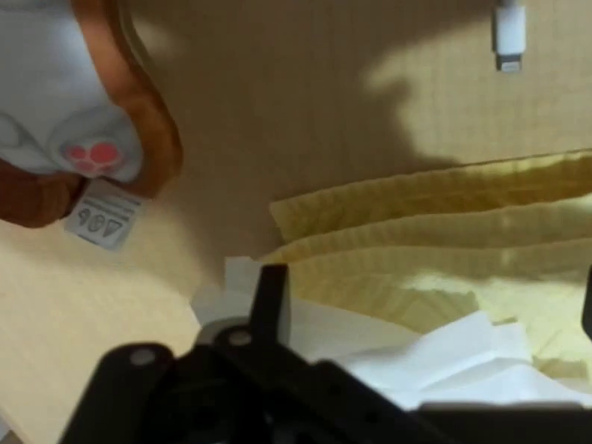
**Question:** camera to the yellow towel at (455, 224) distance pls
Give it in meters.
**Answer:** 0.199 m

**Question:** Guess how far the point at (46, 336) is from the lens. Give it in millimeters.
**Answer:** 414 mm

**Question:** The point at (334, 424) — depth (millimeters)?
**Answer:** 83 mm

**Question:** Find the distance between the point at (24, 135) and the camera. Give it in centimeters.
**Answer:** 20.0 cm

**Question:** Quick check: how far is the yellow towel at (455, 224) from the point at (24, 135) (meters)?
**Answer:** 0.156 m

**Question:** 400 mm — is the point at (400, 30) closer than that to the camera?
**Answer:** yes

